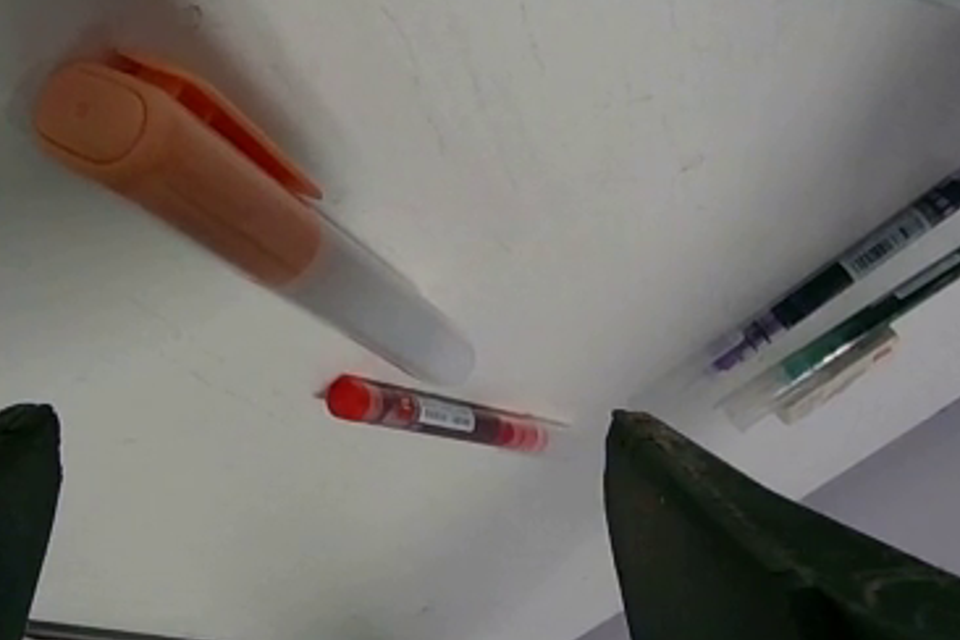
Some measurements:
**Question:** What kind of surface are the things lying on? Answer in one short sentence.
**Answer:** They are lying on a plain white surface with some faint marks.

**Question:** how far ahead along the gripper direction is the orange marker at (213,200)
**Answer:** 1.4cm

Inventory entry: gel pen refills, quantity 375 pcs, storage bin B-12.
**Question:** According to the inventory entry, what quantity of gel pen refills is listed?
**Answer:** 375 pcs

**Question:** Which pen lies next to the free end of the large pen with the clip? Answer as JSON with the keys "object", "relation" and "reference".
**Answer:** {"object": "red pen", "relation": "next to", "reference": "large orange-capped pen"}

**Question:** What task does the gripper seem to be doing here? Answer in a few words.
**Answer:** Probably picking up or sorting pens

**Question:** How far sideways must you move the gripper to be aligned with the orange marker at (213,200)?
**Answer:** left 1.4cm

